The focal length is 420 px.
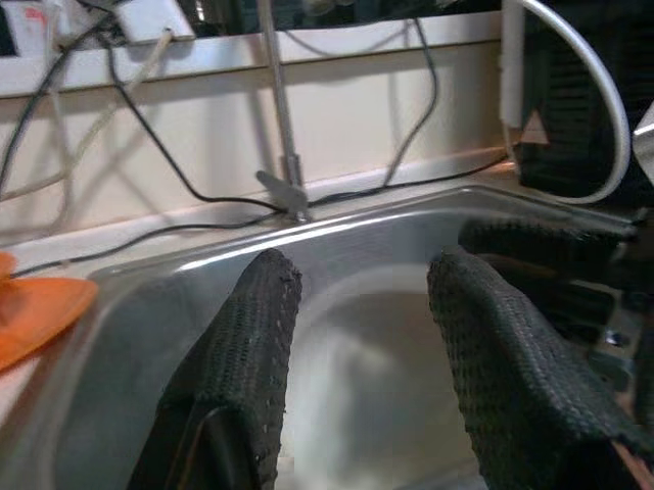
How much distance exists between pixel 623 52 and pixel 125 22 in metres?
0.50

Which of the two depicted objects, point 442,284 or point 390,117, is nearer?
point 442,284

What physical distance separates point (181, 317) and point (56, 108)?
0.839 feet

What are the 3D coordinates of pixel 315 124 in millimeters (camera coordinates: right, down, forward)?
(-21, -170, 578)

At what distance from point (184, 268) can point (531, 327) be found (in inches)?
17.59

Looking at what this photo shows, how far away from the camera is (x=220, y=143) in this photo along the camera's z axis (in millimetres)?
544

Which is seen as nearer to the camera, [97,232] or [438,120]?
[97,232]

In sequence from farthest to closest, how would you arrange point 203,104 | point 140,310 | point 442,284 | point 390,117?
point 390,117 > point 203,104 > point 140,310 > point 442,284

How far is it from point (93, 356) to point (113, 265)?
0.549 ft

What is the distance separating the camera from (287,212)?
56.7cm

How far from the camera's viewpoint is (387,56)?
0.57 m

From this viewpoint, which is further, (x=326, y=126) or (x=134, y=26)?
(x=326, y=126)

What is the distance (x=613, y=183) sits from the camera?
1.277 feet

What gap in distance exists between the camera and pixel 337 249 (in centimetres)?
53.6

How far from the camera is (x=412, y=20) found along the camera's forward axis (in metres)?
0.54

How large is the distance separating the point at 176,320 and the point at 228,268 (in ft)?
0.27

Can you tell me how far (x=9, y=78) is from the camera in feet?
1.39

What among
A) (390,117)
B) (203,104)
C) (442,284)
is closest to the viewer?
(442,284)

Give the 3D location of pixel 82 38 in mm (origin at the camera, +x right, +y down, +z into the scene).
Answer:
(-269, -224, 443)

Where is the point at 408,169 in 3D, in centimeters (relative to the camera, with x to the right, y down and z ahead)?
(12.2, -11.6, 64.1)

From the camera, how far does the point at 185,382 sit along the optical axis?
63 mm

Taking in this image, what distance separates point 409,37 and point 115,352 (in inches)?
20.36

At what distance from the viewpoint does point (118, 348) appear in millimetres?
374
